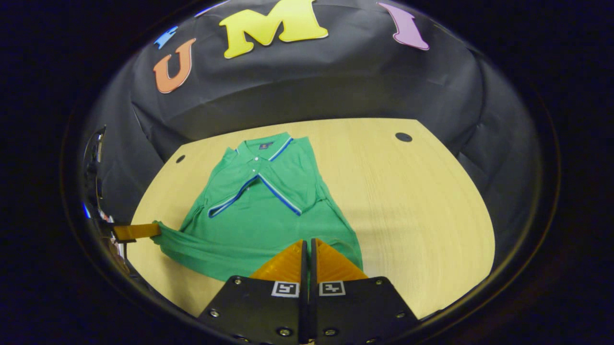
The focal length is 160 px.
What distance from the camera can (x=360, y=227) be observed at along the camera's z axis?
0.226 meters

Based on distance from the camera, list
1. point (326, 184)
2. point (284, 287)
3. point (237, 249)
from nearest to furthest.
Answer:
point (284, 287)
point (237, 249)
point (326, 184)

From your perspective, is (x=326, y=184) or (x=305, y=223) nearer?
(x=305, y=223)

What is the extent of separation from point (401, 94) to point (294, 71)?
0.368m

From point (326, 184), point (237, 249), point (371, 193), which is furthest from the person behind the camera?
point (326, 184)

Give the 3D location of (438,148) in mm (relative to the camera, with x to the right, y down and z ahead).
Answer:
(396, -97, 337)

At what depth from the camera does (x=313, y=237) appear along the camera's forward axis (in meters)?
0.223

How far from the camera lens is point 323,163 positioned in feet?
1.141

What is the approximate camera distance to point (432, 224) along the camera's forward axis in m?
0.196

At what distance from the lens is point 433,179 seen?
26.4 cm

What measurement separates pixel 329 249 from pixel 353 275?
4.1 centimetres

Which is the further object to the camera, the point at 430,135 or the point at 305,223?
the point at 430,135

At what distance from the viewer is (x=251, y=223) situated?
0.830 ft

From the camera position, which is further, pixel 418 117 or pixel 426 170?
pixel 418 117

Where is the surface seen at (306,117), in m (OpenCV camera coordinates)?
(-0.008, -0.235, 0.503)

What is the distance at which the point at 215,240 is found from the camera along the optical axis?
0.226 m

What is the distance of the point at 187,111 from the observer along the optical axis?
452 millimetres

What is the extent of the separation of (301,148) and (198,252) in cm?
36.3

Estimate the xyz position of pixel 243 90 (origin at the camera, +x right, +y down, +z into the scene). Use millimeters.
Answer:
(-217, -329, 410)

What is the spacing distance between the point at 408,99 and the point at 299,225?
22.46 inches

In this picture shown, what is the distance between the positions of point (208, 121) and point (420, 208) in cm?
75.2

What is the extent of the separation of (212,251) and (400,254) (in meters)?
0.310

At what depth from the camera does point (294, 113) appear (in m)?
0.490
